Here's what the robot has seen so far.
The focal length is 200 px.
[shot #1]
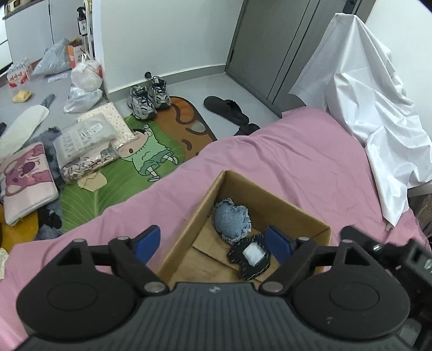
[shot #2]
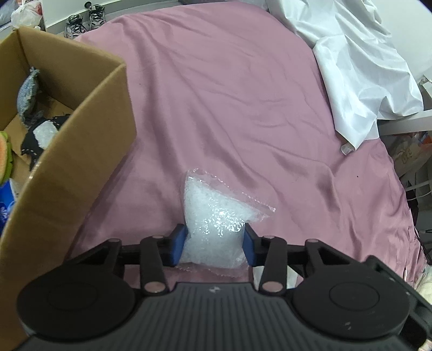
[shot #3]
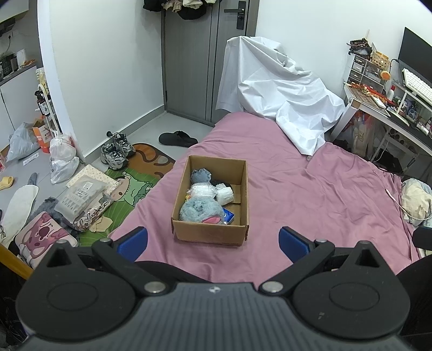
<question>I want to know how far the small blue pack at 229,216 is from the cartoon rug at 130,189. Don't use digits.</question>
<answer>Thirty-four inches</answer>
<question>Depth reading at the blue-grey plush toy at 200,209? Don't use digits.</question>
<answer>Seventeen inches</answer>
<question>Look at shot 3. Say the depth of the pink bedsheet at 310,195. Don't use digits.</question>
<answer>Twenty-three inches</answer>
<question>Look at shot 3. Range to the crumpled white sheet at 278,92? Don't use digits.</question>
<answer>Thirty-seven inches</answer>
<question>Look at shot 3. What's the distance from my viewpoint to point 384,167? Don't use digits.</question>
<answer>Thirty-six inches</answer>
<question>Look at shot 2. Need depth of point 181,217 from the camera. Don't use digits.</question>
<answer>Seven inches</answer>
